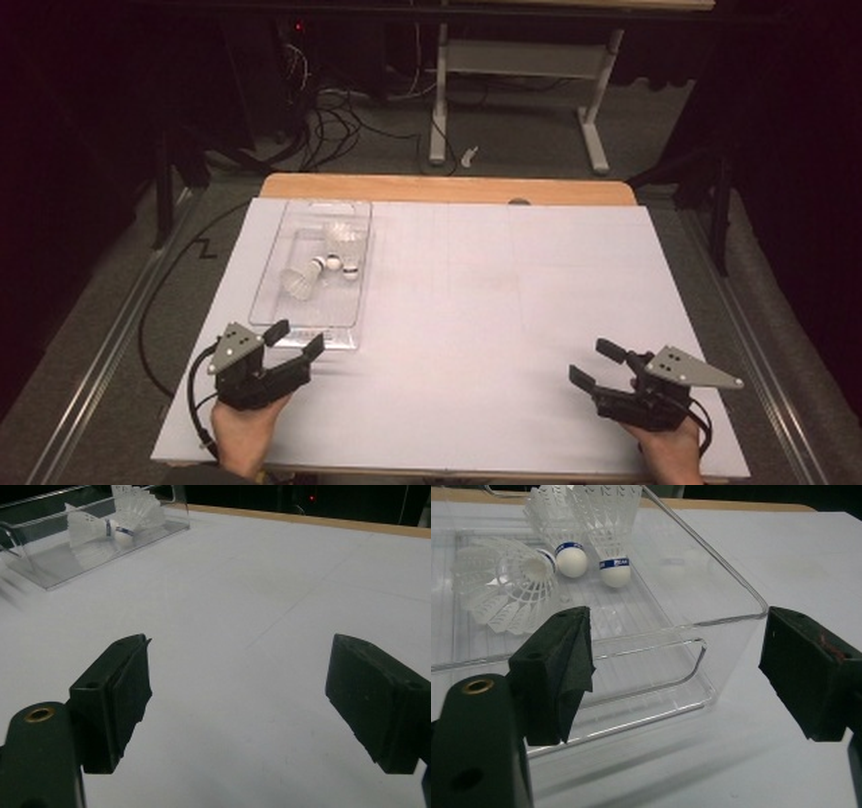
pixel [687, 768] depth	15.4 cm
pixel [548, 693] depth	7.8 cm
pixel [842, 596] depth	33.2 cm
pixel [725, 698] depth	19.3 cm
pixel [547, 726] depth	8.1 cm
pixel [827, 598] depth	32.1 cm
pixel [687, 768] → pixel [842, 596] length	30.3 cm
